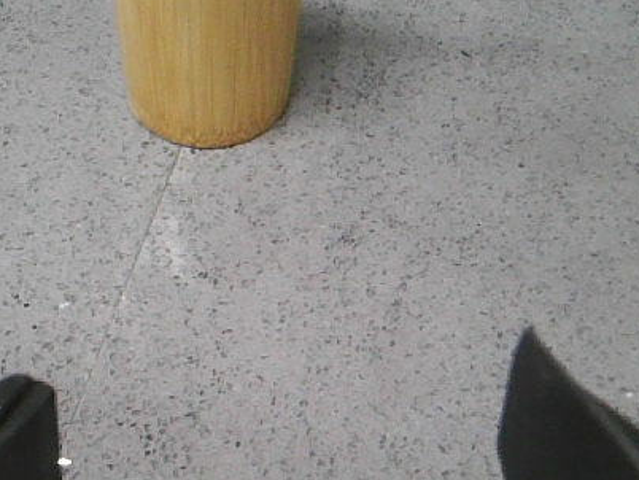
1. Depth to the spot at (608, 477), please. (Unit: centimetres) No need to be exact. Write numbers in words.
Nine centimetres
2. Depth to the spot at (140, 390), please. (Unit: centimetres) No need to be exact. Write numbers in words.
Twenty-nine centimetres
3. Depth to the spot at (204, 472), please. (Unit: centimetres) No need to be exact. Write numbers in words.
Twenty-eight centimetres
4. Depth to the spot at (437, 394), please. (Unit: centimetres) No need to be exact. Write numbers in words.
Thirty centimetres
5. Depth to the spot at (218, 253), please. (Unit: centimetres) No need to be exact. Write numbers in words.
Thirty-three centimetres
6. Depth to the spot at (382, 140), please. (Unit: centimetres) No need to be exact. Write numbers in words.
Thirty-seven centimetres
